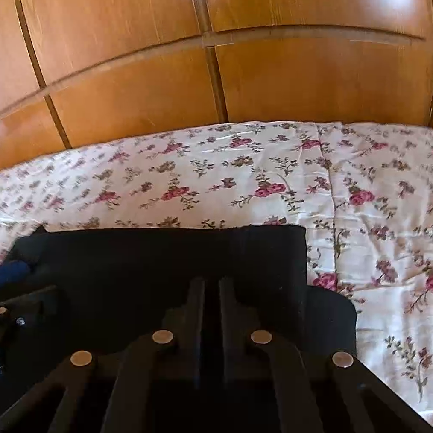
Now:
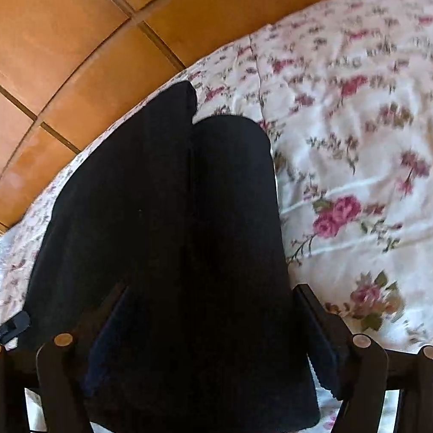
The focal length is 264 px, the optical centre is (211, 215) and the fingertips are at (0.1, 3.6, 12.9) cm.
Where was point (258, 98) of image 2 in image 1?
[333, 236]
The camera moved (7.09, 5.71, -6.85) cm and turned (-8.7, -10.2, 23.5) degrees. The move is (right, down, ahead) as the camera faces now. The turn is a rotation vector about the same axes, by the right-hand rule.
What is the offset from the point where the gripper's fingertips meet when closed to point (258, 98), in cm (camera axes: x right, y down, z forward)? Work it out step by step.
Match in image 1: (333, 236)
Lens distortion: large, but it mostly cancels out here
Corrected for the turn = (333, 236) rotated by (8.7, 10.2, -23.5) degrees = (386, 130)
Parallax in x = 386 - 258 = 128 px
Pixels from centre = 386 - 211 = 175 px
Depth = (focal length * move right - pixels from centre * move ahead) / parallax = (264 * 7.09 - 175 * (-6.85)) / 128 = (1871.76 - (-1198.75)) / 128 = 3070.51 / 128 = 24.0 cm
Right of the camera: about 4.6 cm
Down from the camera: about -11.5 cm
Offset = (right, down, depth) - fingertips = (4.6, -11.5, 24.0) - (0.1, 3.6, 12.9) = (4.5, -15.1, 11.1) cm
Between the fingers? no
